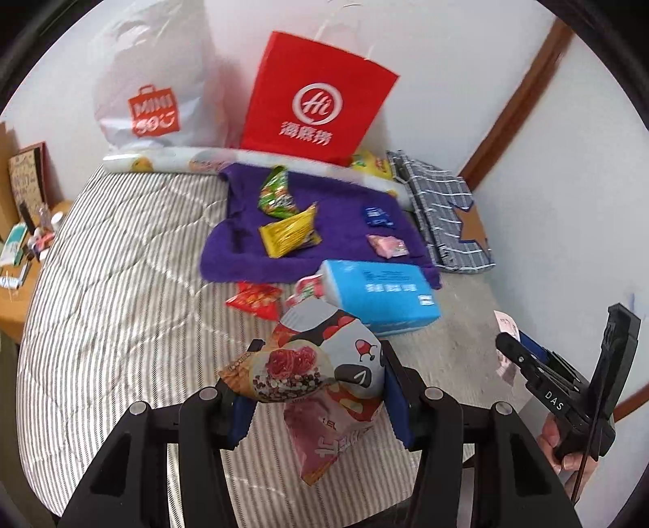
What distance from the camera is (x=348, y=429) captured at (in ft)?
0.305

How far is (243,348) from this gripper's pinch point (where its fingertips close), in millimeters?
145

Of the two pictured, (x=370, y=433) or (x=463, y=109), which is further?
(x=463, y=109)

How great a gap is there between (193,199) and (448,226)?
535 mm

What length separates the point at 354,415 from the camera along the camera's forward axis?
0.302ft

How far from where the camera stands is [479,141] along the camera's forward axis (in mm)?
582

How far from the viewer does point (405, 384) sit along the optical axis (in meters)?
0.082

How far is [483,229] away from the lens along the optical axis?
0.569m

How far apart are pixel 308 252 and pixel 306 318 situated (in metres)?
0.251

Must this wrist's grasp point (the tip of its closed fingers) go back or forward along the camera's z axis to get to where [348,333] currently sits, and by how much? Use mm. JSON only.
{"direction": "back", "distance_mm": 29}

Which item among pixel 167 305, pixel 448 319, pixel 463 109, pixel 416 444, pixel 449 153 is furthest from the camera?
pixel 449 153

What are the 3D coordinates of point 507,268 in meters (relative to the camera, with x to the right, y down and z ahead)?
(0.554, -0.041, 0.586)

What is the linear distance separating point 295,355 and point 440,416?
5.3 cm

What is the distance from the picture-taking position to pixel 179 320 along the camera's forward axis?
0.767ft

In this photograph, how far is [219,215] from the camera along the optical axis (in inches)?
13.25

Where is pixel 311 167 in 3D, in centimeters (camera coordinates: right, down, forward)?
(-1.6, -20.8, 41.8)

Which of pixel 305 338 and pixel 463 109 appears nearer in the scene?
pixel 305 338

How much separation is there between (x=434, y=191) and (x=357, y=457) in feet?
1.960

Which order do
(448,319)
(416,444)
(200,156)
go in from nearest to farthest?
1. (416,444)
2. (200,156)
3. (448,319)

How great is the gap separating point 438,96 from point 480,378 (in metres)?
0.656

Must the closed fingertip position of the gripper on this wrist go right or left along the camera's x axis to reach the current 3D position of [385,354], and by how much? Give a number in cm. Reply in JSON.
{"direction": "right", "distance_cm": 2.8}

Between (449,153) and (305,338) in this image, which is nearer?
(305,338)

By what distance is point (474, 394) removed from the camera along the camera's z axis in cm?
32.1

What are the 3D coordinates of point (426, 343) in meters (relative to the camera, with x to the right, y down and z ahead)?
(0.160, 0.092, 0.343)

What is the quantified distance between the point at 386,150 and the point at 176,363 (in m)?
0.661

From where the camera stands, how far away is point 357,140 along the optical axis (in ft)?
1.416

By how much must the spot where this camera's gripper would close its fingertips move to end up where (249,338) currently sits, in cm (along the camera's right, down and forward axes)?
(-7.5, 2.5, 12.5)
